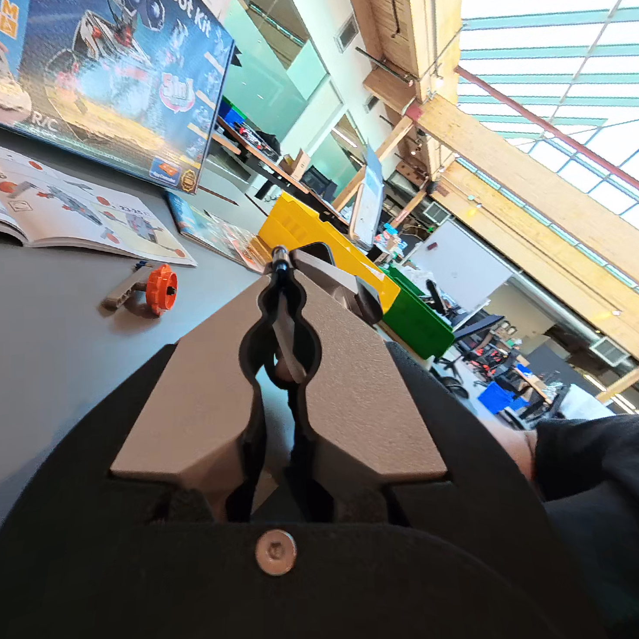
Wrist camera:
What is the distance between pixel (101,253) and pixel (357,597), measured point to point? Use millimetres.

Approx. 308 mm

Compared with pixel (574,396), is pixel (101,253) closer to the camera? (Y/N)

Y

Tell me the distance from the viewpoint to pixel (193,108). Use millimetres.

Approx. 447 mm

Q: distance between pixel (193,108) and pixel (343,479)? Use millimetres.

Approx. 523 mm

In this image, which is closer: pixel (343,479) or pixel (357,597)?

Pixel (357,597)

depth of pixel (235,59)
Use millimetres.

Approx. 1911 mm

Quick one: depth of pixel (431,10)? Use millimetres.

Approx. 4626 mm

